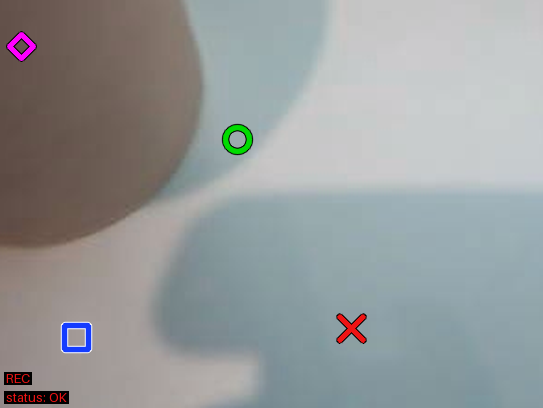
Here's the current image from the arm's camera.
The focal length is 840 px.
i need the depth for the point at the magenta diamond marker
8.0 centimeters
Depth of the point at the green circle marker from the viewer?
14.5 centimeters
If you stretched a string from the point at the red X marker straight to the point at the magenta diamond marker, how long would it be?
7.3 centimeters
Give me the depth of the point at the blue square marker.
14.0 centimeters
